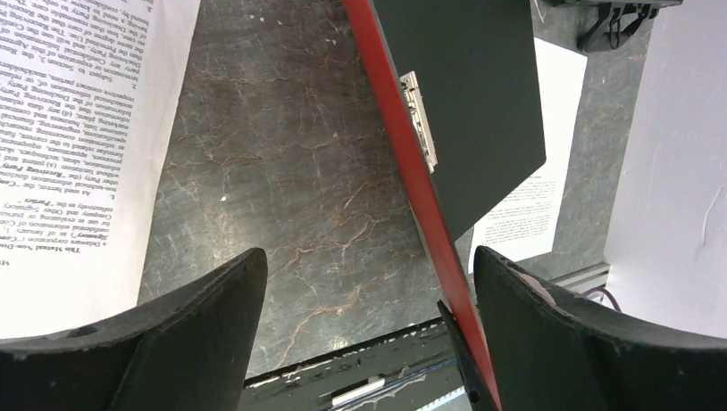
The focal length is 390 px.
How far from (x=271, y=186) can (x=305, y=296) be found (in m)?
0.11

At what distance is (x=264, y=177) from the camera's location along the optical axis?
0.992 ft

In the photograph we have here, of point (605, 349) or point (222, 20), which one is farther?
point (222, 20)

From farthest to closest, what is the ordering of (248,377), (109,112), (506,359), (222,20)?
1. (248,377)
2. (222,20)
3. (109,112)
4. (506,359)

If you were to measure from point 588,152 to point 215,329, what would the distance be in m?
0.67

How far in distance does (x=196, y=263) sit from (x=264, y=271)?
0.17 m

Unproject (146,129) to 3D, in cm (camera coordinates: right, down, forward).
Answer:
(-13.8, -4.8, 24.7)

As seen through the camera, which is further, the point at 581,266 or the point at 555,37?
the point at 581,266

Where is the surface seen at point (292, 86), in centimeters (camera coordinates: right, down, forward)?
(-5.5, -9.2, 29.9)

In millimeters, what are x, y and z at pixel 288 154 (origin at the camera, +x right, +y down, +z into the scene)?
(-60, -41, 310)

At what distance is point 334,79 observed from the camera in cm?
31.9

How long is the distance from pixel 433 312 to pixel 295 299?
194 mm

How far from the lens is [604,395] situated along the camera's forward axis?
63mm

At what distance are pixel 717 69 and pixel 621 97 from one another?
0.15m

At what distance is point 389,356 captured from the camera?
0.44m

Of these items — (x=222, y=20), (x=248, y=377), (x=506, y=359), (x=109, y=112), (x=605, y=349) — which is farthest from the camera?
(x=248, y=377)

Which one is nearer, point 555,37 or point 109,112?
point 109,112

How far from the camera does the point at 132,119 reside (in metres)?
0.24

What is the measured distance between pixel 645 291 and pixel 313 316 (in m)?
0.70

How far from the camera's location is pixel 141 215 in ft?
0.84

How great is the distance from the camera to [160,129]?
0.25 metres

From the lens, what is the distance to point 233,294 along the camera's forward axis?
0.11 m

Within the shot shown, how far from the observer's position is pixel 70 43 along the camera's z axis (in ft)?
0.71
